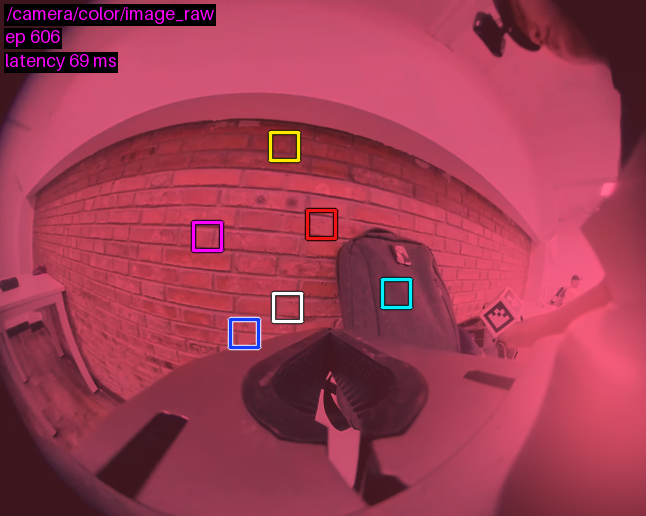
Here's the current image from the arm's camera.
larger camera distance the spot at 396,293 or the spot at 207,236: the spot at 207,236
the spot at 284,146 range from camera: 14.6 in
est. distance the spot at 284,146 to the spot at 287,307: 18.2 in
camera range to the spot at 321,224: 16.2 in
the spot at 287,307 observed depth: 16.1 in
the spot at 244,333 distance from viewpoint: 15.2 in
